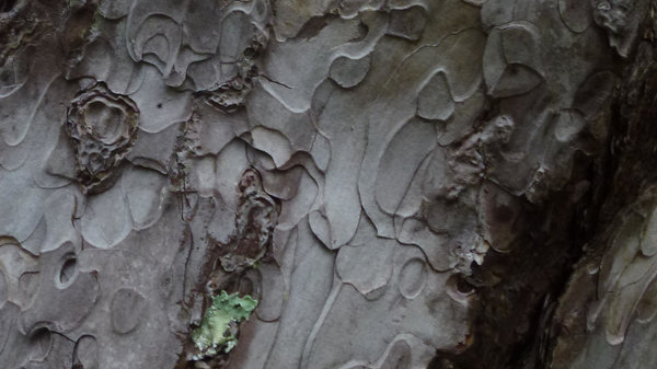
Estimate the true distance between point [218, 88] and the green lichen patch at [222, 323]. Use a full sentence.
The Euclidean distance from point [218, 88] to the green lichen patch at [222, 323] measures 89 millimetres.
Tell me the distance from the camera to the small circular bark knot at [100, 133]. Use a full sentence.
As far as I can tell, the small circular bark knot at [100, 133] is 580 millimetres from the camera.
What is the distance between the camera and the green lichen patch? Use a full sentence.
The green lichen patch is at a depth of 565 millimetres.
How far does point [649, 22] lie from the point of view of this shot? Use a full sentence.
From the lens, point [649, 22] is about 573 millimetres away.
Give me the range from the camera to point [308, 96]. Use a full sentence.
The camera sees point [308, 96] at a depth of 577 millimetres.
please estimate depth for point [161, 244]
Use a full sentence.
As far as I can tell, point [161, 244] is 571 millimetres from the camera.
